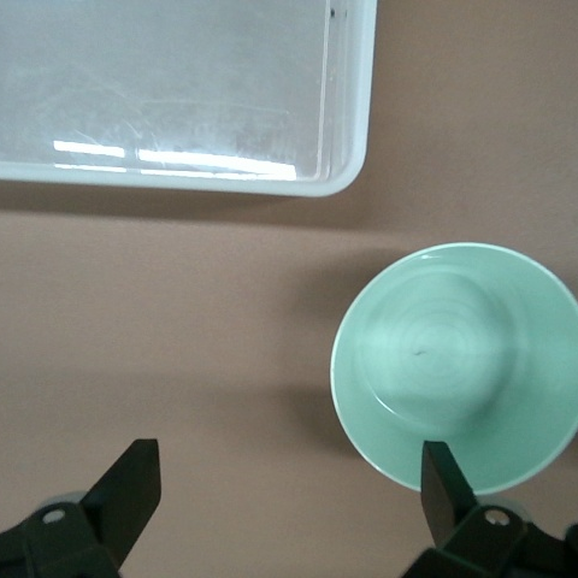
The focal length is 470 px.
* **the mint-green bowl at (464, 349) vertical misalignment, end effector frame:** 0.024 m up
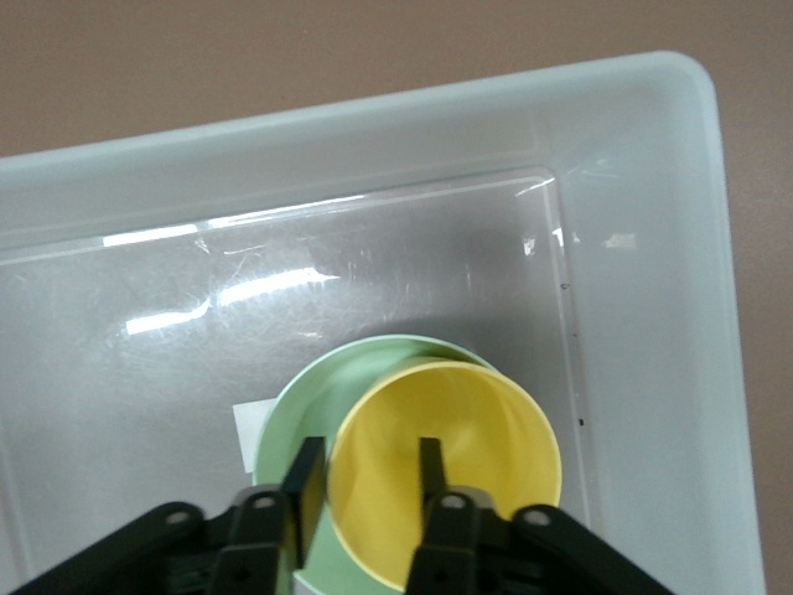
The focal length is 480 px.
* **the yellow cup at (497, 436) vertical misalignment, end effector frame:** 0.002 m up
